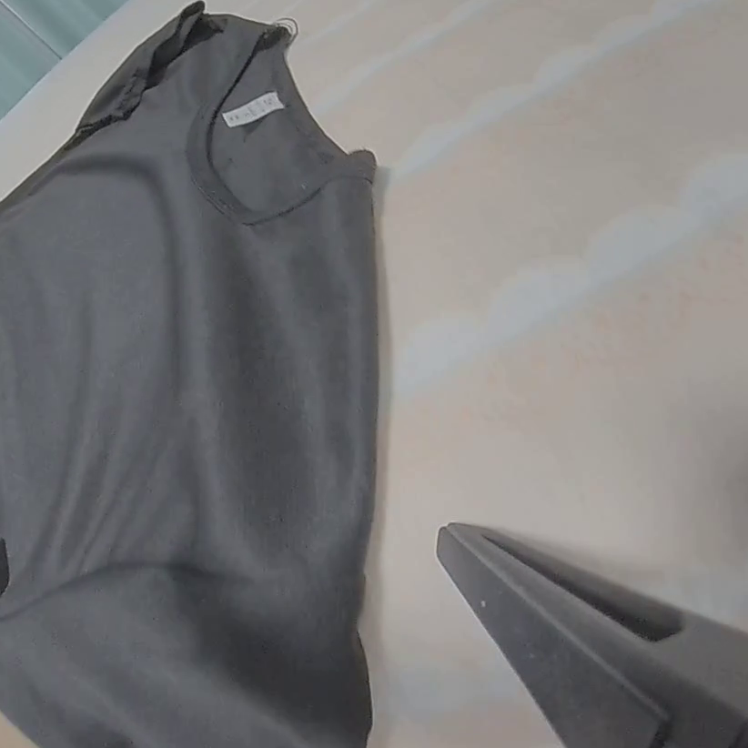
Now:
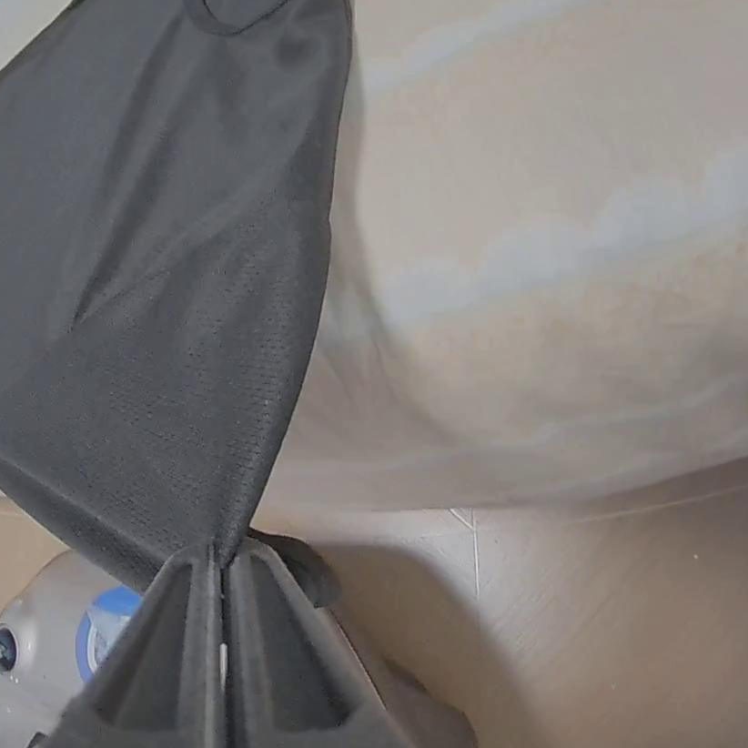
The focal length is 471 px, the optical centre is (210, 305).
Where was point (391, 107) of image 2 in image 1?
[484, 392]
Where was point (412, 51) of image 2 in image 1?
[499, 302]
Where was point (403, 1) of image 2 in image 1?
[470, 218]
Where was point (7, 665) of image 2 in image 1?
out of view
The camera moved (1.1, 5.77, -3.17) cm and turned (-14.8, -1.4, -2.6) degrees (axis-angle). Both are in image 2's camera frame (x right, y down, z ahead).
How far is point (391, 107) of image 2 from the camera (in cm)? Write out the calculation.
Match in image 1: (484, 392)
Lens distortion: too large to triangulate
Estimated depth ≈ 13.3 cm
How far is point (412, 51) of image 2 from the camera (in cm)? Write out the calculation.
Match in image 1: (499, 302)
Lens distortion: too large to triangulate
Estimated depth ≈ 13.6 cm
